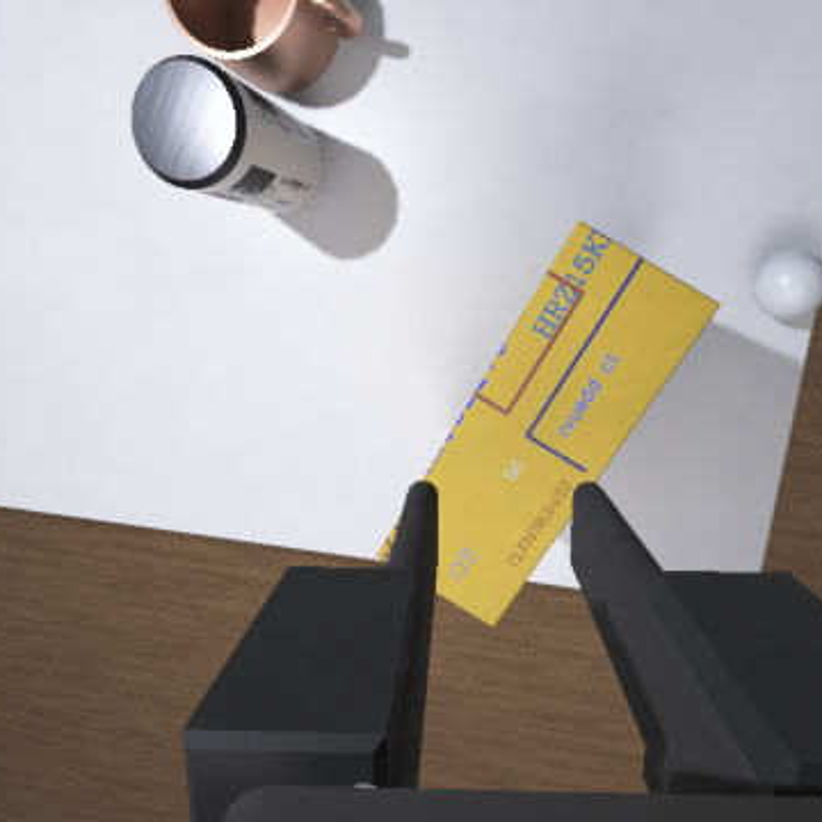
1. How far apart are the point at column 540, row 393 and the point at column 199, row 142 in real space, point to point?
0.228 meters
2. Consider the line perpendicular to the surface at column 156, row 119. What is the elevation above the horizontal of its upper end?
90 deg
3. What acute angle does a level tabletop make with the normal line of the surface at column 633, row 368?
90 deg
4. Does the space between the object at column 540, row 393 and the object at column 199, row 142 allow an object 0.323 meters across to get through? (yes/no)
no
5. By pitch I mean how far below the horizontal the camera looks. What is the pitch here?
72 deg
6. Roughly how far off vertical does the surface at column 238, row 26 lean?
89 deg
